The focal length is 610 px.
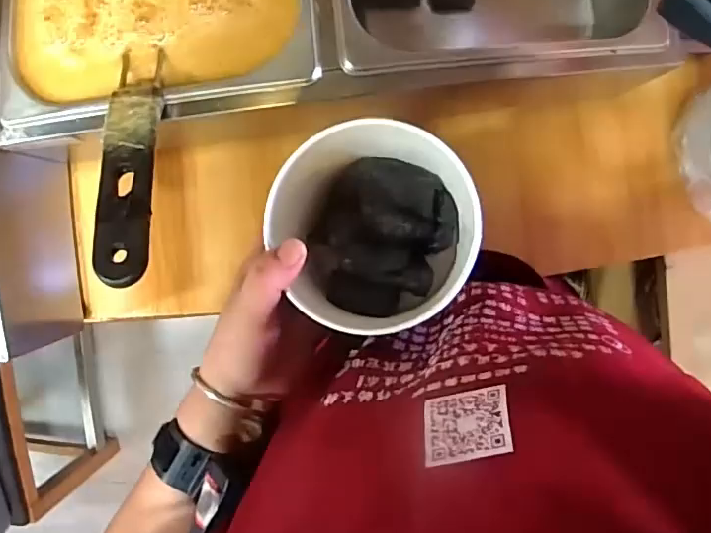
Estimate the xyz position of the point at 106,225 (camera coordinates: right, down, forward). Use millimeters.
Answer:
(-155, -22, 357)

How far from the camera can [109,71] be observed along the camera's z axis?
16.40 inches

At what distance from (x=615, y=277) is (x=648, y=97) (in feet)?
1.460

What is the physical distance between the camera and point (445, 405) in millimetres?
261

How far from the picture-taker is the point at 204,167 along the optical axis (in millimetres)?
584

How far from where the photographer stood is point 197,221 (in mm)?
590

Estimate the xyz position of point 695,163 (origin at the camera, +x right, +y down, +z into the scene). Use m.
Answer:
(0.354, -0.096, 0.557)

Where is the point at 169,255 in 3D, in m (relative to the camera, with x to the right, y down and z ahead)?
(-0.185, -0.007, 0.591)

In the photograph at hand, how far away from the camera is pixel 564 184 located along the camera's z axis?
57.9 cm

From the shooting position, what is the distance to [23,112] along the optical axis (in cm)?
41.2

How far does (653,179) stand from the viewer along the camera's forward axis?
1.940ft

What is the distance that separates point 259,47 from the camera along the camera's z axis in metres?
0.420

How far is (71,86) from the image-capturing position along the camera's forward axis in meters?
0.414
